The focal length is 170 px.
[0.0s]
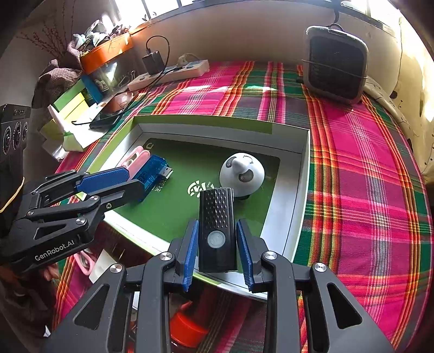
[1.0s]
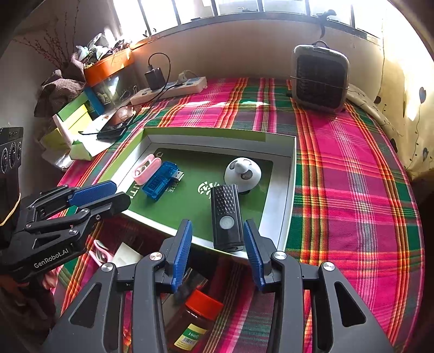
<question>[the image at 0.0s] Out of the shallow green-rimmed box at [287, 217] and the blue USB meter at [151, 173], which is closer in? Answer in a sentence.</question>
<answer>Of the shallow green-rimmed box at [287, 217] and the blue USB meter at [151, 173], nearest the camera position is the shallow green-rimmed box.</answer>
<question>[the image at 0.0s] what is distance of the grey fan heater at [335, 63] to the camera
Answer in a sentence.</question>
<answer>The camera is separated from the grey fan heater at [335, 63] by 6.3 inches.</answer>
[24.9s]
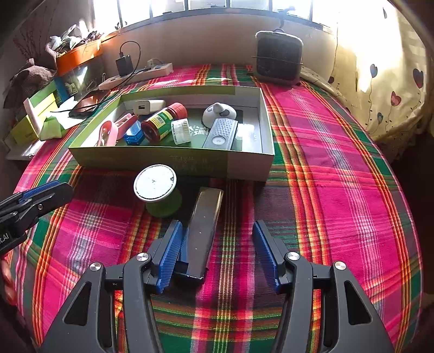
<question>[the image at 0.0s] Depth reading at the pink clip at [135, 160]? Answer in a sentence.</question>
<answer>The photo places the pink clip at [135, 160] at a depth of 7.3 inches.</answer>
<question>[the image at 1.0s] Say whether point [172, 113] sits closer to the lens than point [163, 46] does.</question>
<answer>yes</answer>
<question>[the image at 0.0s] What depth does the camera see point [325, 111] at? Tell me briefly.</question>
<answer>Point [325, 111] is at a depth of 8.0 inches.</answer>
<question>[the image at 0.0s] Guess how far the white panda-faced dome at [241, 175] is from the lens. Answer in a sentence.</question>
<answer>The camera is separated from the white panda-faced dome at [241, 175] by 5.5 inches.</answer>
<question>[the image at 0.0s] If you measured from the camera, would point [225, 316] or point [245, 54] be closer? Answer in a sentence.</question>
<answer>Comparing point [225, 316] with point [245, 54], the nearer to the camera is point [225, 316].</answer>
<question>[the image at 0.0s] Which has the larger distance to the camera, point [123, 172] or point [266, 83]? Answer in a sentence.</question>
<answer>Of the pair point [123, 172] and point [266, 83], the one farther out is point [266, 83].</answer>
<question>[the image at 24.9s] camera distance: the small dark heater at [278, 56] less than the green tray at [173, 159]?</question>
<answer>no</answer>
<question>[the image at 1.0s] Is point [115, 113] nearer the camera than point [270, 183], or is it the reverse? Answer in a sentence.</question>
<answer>Point [115, 113] and point [270, 183] differ in depth, and the closer of them is point [270, 183].</answer>
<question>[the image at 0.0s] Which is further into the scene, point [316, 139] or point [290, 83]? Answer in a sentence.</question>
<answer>Measured from the camera, the farther of point [316, 139] and point [290, 83] is point [290, 83].</answer>
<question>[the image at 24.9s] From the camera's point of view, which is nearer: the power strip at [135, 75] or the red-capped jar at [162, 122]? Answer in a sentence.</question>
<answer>Looking at the power strip at [135, 75] and the red-capped jar at [162, 122], the camera sits closer to the red-capped jar.</answer>
